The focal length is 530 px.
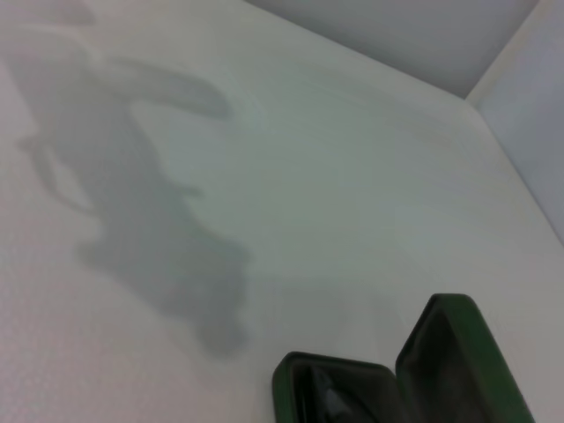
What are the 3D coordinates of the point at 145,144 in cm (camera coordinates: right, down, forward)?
(-9.5, -4.6, 35.8)

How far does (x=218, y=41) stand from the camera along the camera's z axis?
1.706 ft

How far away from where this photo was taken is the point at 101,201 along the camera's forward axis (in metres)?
0.306

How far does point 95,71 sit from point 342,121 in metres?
0.230

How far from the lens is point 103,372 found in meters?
0.238

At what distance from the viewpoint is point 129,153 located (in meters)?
0.344

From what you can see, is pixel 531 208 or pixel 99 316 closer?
pixel 99 316

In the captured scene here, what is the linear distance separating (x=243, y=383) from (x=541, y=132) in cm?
49.1

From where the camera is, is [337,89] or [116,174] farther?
[337,89]

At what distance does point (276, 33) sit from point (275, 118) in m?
0.190

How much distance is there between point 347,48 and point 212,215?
41.0cm

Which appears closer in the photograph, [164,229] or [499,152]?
[164,229]

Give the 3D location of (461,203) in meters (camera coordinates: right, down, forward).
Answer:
(0.163, -0.009, 0.504)

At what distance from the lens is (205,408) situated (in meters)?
0.247

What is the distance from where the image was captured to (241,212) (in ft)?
1.151

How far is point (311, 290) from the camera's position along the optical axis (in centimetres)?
32.9

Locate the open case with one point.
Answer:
[343,384]

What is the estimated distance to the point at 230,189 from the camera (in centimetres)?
36.3
